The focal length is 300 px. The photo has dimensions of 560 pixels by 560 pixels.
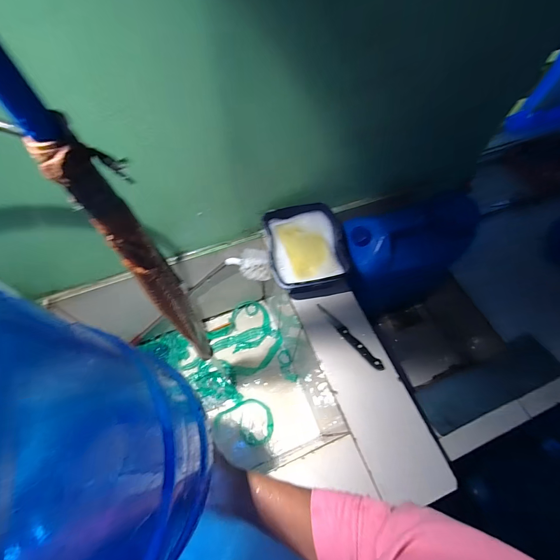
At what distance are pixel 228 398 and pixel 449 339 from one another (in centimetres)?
75.8

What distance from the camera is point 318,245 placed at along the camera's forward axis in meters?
0.654

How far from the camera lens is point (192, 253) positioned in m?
0.708

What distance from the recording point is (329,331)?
0.628 meters

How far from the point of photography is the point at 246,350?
38.65 inches

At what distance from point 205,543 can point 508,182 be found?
55.56 inches

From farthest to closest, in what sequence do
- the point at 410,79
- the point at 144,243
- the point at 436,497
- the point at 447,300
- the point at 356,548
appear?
the point at 447,300, the point at 410,79, the point at 436,497, the point at 356,548, the point at 144,243

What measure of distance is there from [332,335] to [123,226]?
468 mm

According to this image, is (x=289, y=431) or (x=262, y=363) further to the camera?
(x=262, y=363)

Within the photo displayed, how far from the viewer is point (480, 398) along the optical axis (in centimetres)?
80.4

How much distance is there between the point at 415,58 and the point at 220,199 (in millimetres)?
636

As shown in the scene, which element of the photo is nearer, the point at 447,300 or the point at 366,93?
the point at 366,93

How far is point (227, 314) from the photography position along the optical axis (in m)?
1.015

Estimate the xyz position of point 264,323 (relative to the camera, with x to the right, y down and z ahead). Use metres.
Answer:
(-0.052, 0.148, 1.022)

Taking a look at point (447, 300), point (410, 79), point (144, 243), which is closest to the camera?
point (144, 243)

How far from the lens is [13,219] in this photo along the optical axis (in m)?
0.556

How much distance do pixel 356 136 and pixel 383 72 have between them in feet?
0.594

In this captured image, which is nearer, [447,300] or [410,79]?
[410,79]

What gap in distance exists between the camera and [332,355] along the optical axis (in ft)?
1.982

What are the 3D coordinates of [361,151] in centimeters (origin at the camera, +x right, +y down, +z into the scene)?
(27.0, -42.5, 99.3)

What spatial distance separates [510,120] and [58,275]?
1.508m

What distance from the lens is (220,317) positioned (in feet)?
3.315

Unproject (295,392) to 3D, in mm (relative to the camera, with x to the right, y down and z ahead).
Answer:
(47, 342, 916)
